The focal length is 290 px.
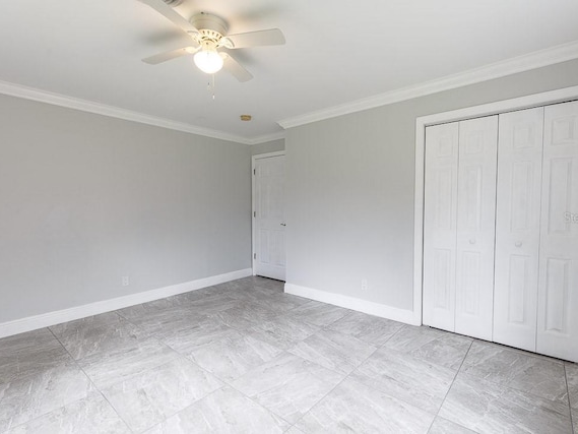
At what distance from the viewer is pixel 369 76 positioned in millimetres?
2635

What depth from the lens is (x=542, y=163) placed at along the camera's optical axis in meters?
2.28

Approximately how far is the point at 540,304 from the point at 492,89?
1.86 metres

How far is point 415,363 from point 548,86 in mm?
2428

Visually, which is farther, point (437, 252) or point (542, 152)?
point (437, 252)

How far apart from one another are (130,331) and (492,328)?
3465 millimetres

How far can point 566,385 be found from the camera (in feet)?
6.41

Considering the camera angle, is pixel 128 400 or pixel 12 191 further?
pixel 12 191

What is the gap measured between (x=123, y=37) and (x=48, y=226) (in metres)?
2.20

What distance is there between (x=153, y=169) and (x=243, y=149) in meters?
1.60

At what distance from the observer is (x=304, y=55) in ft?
7.45

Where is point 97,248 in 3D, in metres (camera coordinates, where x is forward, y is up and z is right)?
(3.43, -0.37, -2.25)

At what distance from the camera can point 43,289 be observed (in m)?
3.07

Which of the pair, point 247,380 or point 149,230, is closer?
point 247,380

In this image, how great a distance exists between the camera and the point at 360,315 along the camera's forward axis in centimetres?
327

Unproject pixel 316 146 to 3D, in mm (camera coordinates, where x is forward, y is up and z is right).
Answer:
(3764, 920, 364)

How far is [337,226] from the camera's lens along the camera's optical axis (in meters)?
3.58

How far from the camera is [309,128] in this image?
3.83 meters

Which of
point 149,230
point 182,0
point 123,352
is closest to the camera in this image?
point 182,0

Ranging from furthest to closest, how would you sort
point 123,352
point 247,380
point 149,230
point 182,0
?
point 149,230 → point 123,352 → point 247,380 → point 182,0

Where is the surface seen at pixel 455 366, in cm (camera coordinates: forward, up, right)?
(223, -117, 131)

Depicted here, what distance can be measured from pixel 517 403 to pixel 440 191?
1757 millimetres

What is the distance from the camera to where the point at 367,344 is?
2.62m
